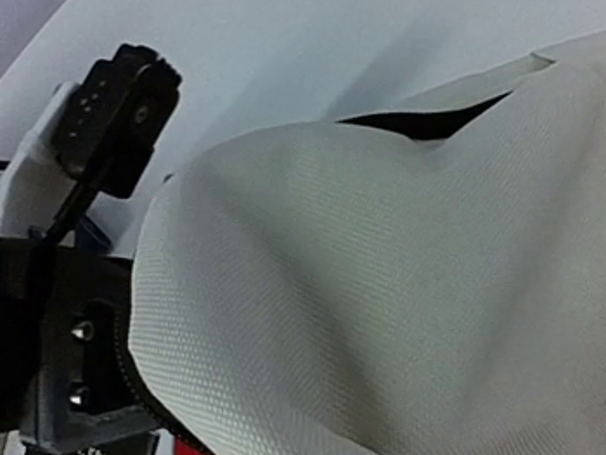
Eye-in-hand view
What distance is the spot at pixel (123, 220) from the camera at in centimetres? Leave out the unit.
42.4

What's the distance between the spot at pixel (123, 220) and the spot at pixel (37, 89) in centimetres? Leave out the unit.
20.8

So how far away from us is the spot at pixel (463, 30) in this picture in centimetres? Leave out the unit.
36.2

Determine the distance from the spot at pixel (49, 436) to the spot at pixel (115, 118). Use centimetres. Leave out the unit.
10.9

Tell me how far into the scene the spot at pixel (37, 89) sits, measured from the camera. Use centimetres. Leave out the unit.
52.9

Need the closer of the spot at pixel (279, 106) and the spot at pixel (49, 436) to the camera.
spot at pixel (49, 436)

